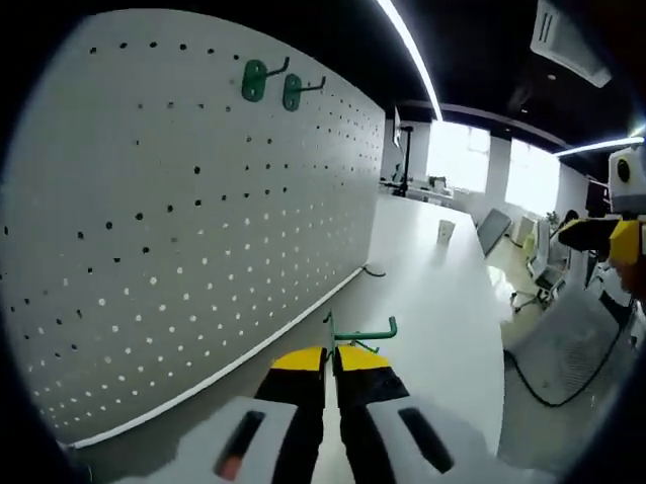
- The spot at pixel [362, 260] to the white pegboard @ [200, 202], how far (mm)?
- about 410 mm
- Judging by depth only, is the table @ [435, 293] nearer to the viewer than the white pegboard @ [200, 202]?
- no
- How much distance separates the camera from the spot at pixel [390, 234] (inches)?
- about 31.1 in
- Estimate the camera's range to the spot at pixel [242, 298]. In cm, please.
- about 21.6 cm
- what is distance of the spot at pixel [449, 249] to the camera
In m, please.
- about 0.694 m
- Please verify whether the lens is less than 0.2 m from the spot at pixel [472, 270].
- no
